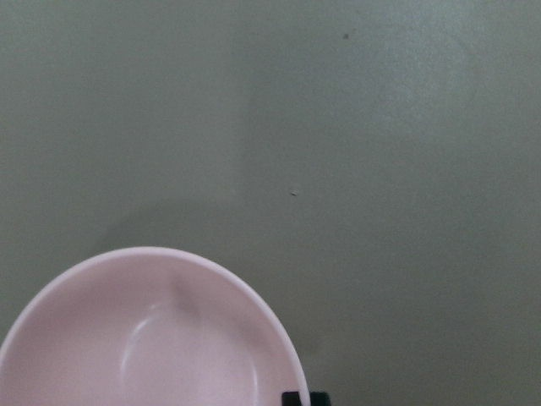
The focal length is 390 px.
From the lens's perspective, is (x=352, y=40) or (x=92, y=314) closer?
(x=92, y=314)

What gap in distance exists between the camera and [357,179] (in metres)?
0.211

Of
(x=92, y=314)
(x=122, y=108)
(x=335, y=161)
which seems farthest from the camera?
(x=122, y=108)

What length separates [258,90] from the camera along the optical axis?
226 mm

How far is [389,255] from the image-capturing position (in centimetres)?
20.3

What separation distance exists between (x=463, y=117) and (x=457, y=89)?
0.64 inches

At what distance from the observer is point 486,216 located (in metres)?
0.200

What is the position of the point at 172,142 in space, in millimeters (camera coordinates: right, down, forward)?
(-58, -35, 228)

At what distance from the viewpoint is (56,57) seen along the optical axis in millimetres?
247

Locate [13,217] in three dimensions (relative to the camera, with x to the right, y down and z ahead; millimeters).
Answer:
(-156, 10, 235)

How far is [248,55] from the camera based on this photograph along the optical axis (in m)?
0.229

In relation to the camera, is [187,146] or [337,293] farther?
[187,146]

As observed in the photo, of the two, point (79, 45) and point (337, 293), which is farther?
point (79, 45)

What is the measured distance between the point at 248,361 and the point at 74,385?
0.084 meters

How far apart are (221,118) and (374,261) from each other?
117mm

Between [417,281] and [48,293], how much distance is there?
0.177 meters

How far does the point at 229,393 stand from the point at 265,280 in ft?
0.194

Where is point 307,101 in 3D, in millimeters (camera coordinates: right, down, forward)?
(20, -56, 221)

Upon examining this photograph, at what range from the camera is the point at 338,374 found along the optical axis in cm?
19.9

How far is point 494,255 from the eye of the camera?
0.197 meters

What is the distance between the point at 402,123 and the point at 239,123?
9.0 cm

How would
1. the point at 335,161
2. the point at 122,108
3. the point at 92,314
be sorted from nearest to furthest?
the point at 92,314 → the point at 335,161 → the point at 122,108

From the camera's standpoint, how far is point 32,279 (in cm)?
22.8
